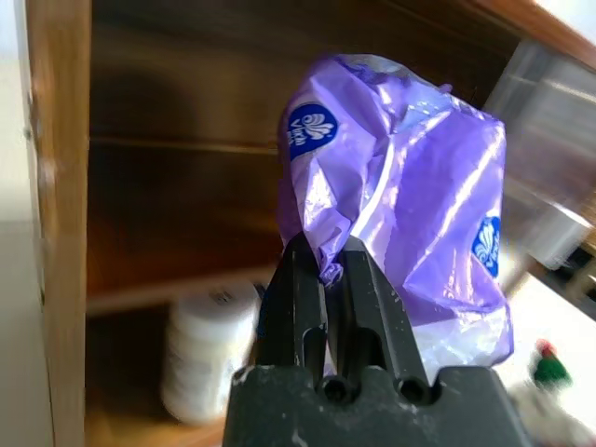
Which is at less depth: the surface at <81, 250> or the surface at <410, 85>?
Checking the surface at <81, 250> against the surface at <410, 85>, the one with less depth is the surface at <81, 250>.
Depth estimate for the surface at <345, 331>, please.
From the lens, the surface at <345, 331> is about 76 millimetres away.
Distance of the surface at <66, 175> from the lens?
In this image, the depth of the surface at <66, 175> is roughly 103 millimetres.
